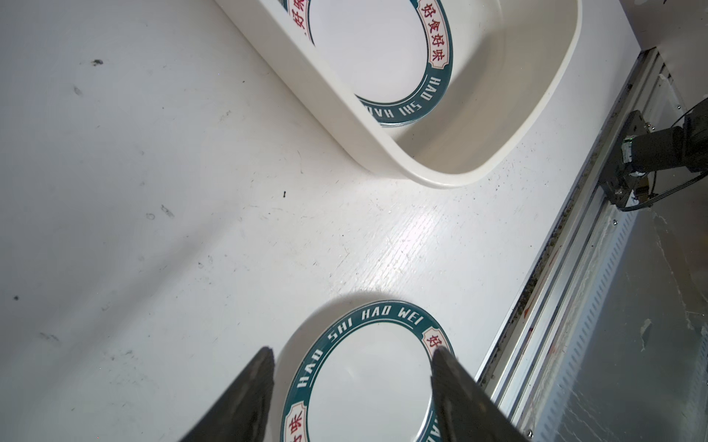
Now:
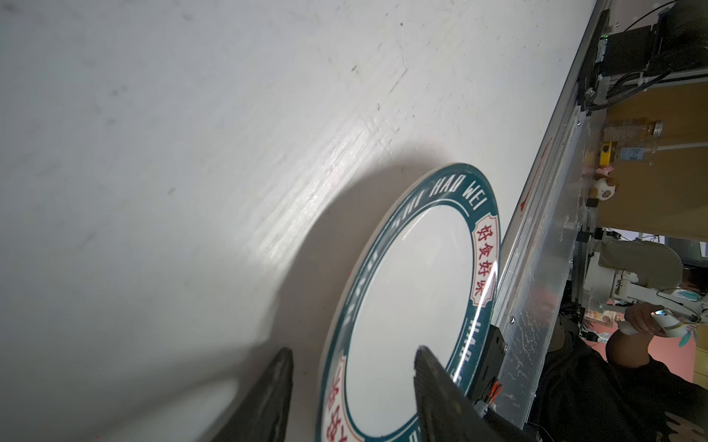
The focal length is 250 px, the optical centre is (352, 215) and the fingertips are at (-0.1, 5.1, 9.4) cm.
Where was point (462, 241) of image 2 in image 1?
[413, 345]
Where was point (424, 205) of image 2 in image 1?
[360, 324]
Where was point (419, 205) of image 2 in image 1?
[354, 324]
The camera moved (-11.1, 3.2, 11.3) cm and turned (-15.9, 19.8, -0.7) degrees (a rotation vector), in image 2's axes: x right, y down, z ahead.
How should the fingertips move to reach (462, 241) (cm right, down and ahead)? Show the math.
In image 1: (413, 345)
Lens distortion: small
Without the rotation = (413, 345) rotated by (15.9, -19.8, 0.7) degrees = (322, 264)
Shift in x = 322 - 462 = -140 px
Pixels from centre = 322 - 352 = -30 px
Depth = (focal length * move right - pixels from centre * move ahead) / shift = (250 * (-11.1) - (-30) * 11.3) / (-140) = (-2775 - (-339)) / (-140) = -2436 / (-140) = 17.4 cm
Right of the camera = (x - centre x) * depth / focal length = (462 - 352) * 17.4 / 250 = 7.7 cm
Down from the camera = (y - centre y) * depth / focal length = (241 - 215) * 17.4 / 250 = 1.8 cm
Offset = (right, down, depth) - fingertips = (7.7, 1.8, 17.4) - (-0.1, 5.1, 9.4) = (7.8, -3.3, 8.0) cm
Is that point where the fingertips would close? no
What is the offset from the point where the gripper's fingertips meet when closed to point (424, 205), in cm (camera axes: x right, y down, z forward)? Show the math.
In image 1: (360, 324)
Lens distortion: small
Without the rotation = (360, 324) rotated by (15.9, -19.8, 0.7) degrees = (272, 251)
Shift in x = 272 - 424 = -152 px
Pixels from centre = 272 - 352 = -80 px
Depth = (focal length * move right - pixels from centre * move ahead) / shift = (250 * (-11.1) - (-80) * 11.3) / (-152) = (-2775 - (-904)) / (-152) = -1871 / (-152) = 12.3 cm
Right of the camera = (x - centre x) * depth / focal length = (424 - 352) * 12.3 / 250 = 3.5 cm
Down from the camera = (y - centre y) * depth / focal length = (205 - 215) * 12.3 / 250 = -0.5 cm
Offset = (right, down, depth) - fingertips = (3.5, -0.5, 12.3) - (-0.1, 5.1, 9.4) = (3.6, -5.6, 2.9) cm
Is that point where the fingertips would close? no
